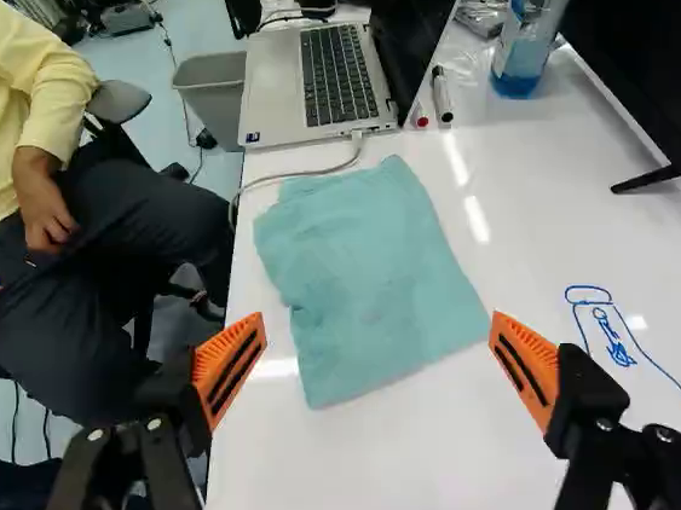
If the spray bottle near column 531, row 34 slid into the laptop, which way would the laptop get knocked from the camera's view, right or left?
left
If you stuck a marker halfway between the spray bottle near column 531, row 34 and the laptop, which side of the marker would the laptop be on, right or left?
left
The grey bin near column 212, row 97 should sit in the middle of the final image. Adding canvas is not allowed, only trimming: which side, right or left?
right
